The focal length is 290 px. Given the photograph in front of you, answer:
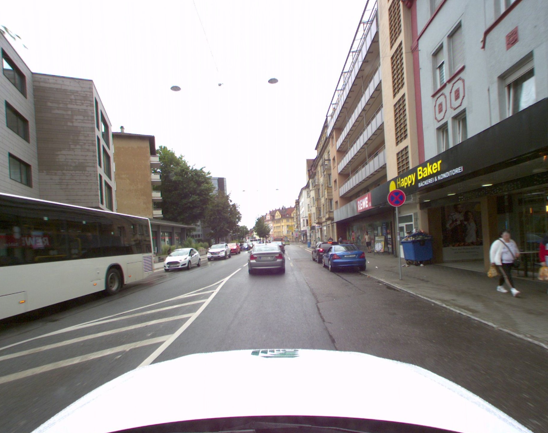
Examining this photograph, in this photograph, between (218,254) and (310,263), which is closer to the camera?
(310,263)

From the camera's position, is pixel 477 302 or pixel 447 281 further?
pixel 447 281

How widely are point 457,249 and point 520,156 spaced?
8634 mm

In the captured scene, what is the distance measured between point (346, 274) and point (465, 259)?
595 centimetres

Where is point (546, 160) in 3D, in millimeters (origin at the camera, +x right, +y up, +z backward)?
(5922, 1187, -6501)

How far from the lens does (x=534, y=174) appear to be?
8.04 metres

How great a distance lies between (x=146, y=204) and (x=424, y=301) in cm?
4336

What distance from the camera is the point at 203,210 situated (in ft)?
182

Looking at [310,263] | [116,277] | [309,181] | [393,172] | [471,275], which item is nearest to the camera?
[471,275]

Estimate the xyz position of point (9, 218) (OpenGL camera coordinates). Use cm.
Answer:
(-794, -9, -861)

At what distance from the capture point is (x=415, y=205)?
1620 centimetres

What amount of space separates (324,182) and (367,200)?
69.6 feet

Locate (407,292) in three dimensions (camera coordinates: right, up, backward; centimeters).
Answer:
(381, -215, -821)

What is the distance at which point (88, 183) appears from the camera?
84.8 ft

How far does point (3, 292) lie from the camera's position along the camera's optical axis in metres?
5.90

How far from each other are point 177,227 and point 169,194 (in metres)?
11.4

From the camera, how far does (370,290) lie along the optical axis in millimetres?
8577

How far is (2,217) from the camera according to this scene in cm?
705

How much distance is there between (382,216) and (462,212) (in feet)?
29.9

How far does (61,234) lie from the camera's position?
29.5ft

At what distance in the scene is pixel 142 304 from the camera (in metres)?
7.63

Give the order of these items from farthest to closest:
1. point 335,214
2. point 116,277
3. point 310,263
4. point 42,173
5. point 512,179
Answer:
1. point 335,214
2. point 42,173
3. point 310,263
4. point 116,277
5. point 512,179

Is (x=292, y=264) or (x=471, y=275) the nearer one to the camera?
(x=471, y=275)
